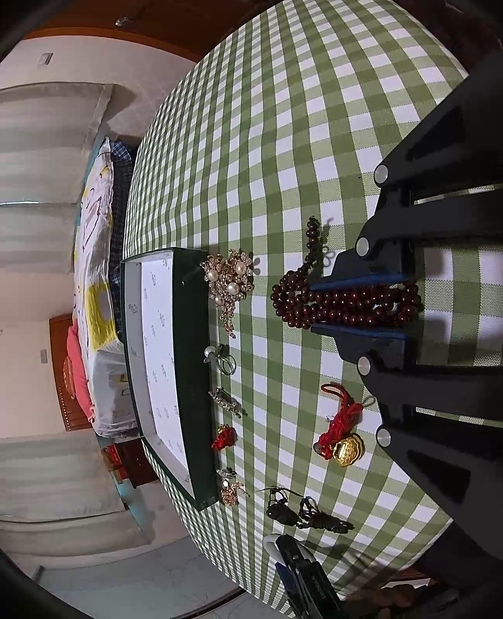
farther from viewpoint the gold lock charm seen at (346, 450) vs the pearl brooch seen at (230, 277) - the pearl brooch
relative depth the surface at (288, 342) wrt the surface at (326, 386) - 2.1 cm
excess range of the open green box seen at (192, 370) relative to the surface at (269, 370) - 4.1 cm
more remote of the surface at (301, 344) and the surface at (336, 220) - the surface at (301, 344)
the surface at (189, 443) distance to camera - 20.7 cm
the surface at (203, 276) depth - 20.6 cm
